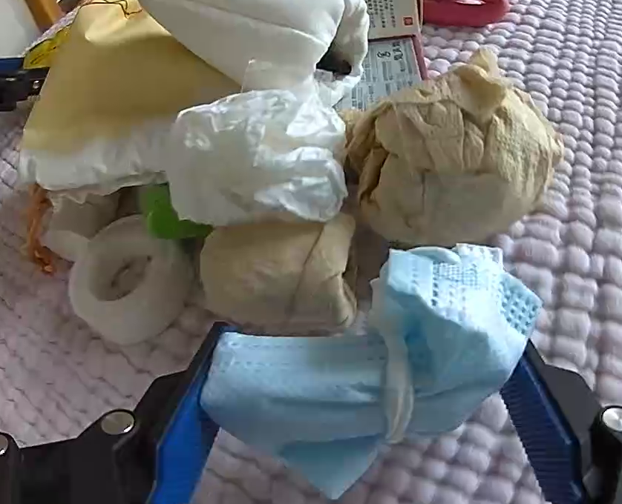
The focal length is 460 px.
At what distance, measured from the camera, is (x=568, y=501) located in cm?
6.1

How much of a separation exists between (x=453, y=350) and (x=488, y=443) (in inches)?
2.04

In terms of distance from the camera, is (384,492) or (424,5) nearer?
(384,492)

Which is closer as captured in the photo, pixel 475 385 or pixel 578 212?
pixel 475 385

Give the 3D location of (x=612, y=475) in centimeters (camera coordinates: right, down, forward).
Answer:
(4.8, 3.8, 5.7)

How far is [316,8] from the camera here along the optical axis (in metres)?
0.134

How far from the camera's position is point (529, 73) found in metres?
0.205

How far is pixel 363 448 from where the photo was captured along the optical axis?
101 millimetres

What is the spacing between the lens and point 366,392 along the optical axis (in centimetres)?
9.1

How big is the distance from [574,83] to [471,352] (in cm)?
18.3

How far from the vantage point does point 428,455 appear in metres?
0.120

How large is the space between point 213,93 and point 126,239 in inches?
2.72

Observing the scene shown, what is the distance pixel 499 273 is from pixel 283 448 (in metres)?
0.064

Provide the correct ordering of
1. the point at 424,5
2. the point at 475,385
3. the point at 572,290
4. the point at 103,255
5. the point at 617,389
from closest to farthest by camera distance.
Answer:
the point at 475,385 < the point at 617,389 < the point at 572,290 < the point at 103,255 < the point at 424,5

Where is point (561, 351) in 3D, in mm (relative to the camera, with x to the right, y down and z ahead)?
(79, 33, 128)

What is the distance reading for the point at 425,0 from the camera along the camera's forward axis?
0.771 feet

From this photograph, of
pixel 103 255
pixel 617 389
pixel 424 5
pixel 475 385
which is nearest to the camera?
pixel 475 385

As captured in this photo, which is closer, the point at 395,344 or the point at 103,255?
the point at 395,344

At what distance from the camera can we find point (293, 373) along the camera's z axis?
9.4 cm

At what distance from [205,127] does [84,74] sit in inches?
3.28

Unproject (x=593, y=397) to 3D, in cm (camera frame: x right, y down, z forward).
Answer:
(5.4, 3.0, 7.5)

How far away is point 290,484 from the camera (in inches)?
4.91

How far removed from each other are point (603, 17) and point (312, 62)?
0.227m
